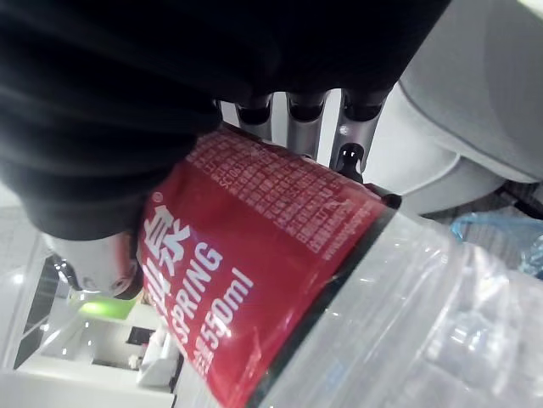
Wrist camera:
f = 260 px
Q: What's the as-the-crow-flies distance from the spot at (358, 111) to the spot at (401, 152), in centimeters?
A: About 42.2 centimeters
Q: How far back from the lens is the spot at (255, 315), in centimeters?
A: About 5.4 centimeters
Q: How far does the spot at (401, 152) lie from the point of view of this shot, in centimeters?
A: About 47.2 centimeters
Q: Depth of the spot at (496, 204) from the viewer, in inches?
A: About 22.2 inches
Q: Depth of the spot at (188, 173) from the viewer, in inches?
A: About 3.2 inches
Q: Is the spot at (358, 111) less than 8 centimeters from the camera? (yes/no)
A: No
